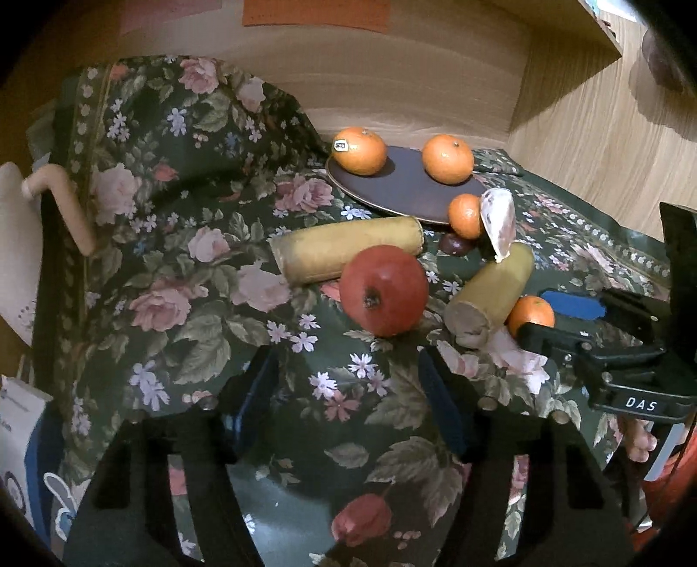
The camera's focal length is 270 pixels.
Input: A pointer held at the pink pomelo segment should indicate the red tomato at 384,289. Which way in the image does it aim horizontally, left or right?
Output: left
Input: Which way would a fan aimed from the red tomato at 384,289 at the pink pomelo segment push the air, right or left as seen by the camera?
Output: right
